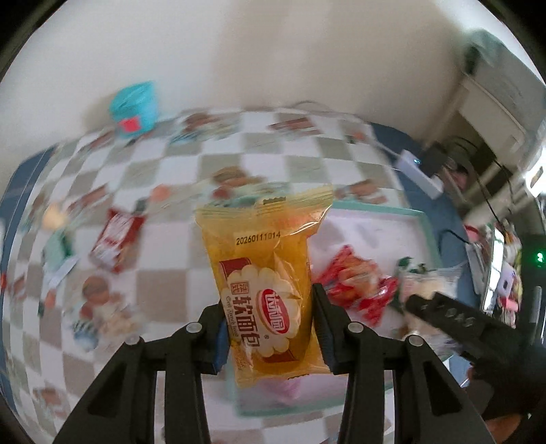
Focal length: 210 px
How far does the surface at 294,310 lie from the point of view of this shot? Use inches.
3.6 inches from the camera.
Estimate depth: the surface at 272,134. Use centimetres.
34.7 centimetres or so.
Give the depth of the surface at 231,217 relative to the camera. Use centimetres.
Looks like 9.9 centimetres.
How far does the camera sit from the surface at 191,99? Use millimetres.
Depth: 342 millimetres.
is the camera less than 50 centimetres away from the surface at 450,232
Yes
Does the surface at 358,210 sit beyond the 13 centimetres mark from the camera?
Yes
